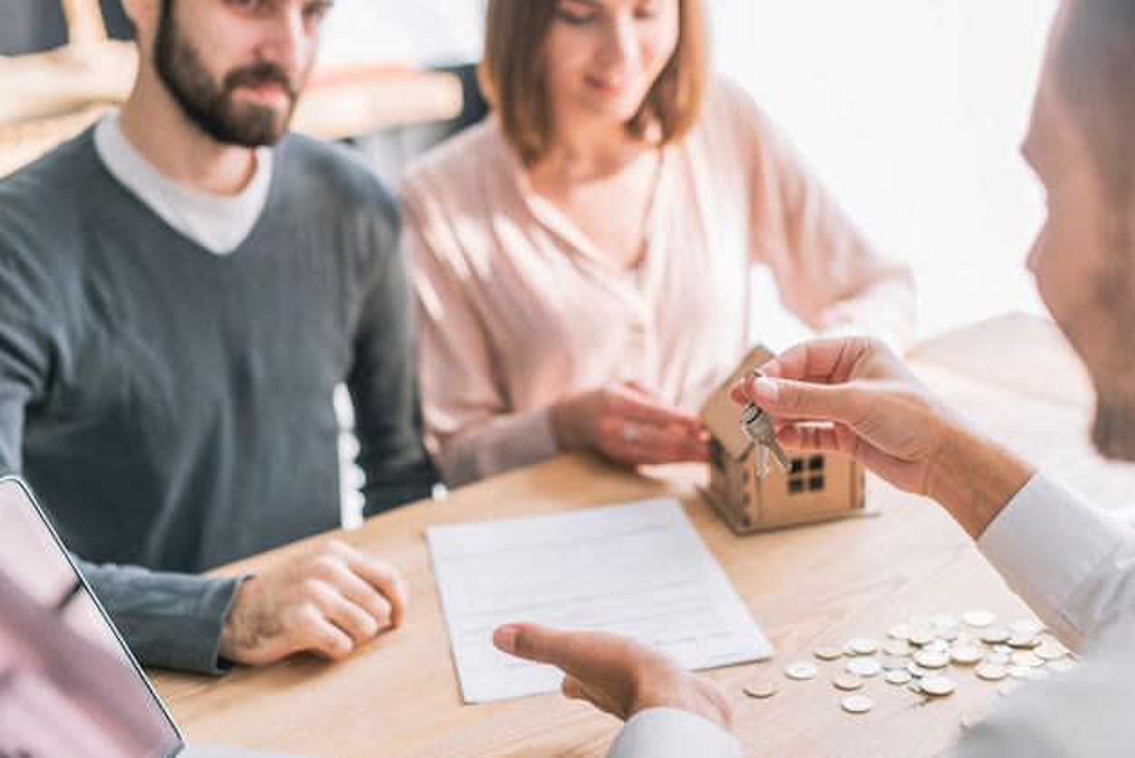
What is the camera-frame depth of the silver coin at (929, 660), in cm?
117.8
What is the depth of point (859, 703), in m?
1.119
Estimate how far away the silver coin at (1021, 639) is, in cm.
120.5
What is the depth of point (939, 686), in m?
1.138
